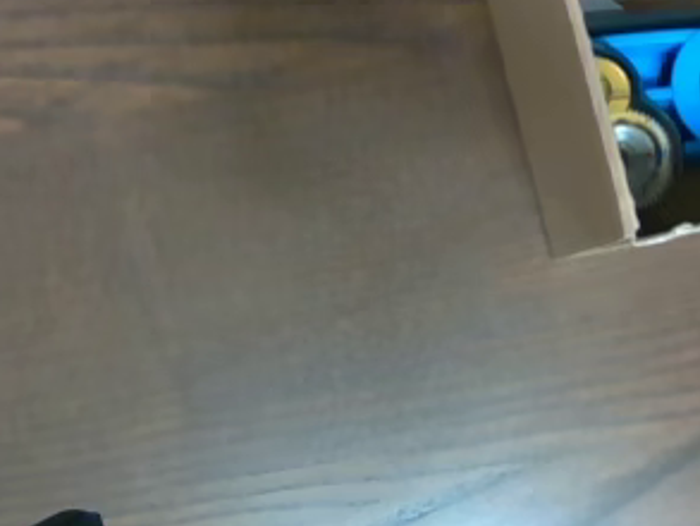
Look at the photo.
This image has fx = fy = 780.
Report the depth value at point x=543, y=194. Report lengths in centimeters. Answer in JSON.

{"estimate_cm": 31.3}

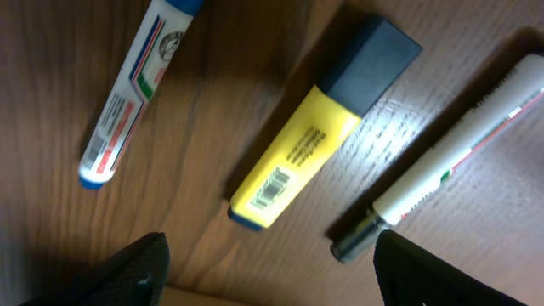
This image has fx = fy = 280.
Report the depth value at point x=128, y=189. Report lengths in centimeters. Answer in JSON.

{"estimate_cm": 15.4}

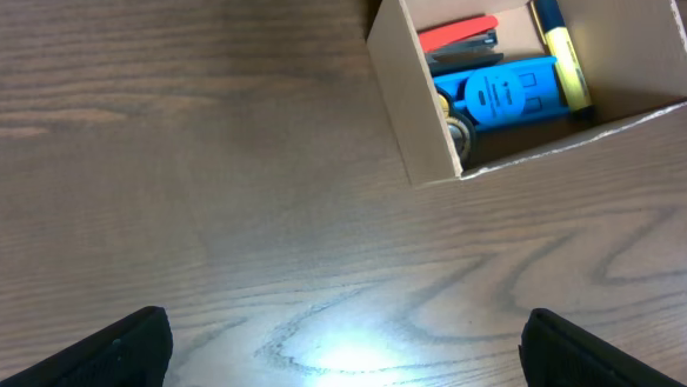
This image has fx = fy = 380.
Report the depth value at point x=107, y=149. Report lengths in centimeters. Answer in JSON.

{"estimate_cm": 30.6}

